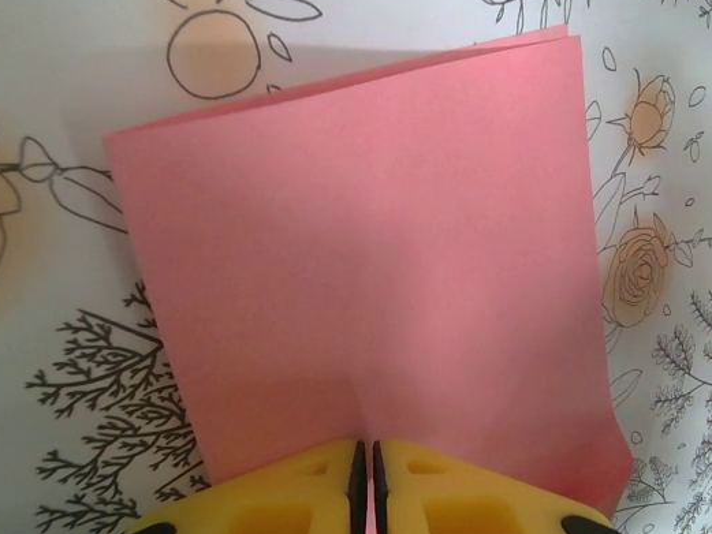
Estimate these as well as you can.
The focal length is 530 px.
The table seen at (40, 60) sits 6.0 centimetres from the camera.
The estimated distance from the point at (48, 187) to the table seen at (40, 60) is 1.4 centimetres.
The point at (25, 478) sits 6.7 centimetres from the camera.
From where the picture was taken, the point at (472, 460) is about 10.8 centimetres away.
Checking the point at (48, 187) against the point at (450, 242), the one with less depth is the point at (48, 187).
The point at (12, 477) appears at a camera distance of 6.6 centimetres.
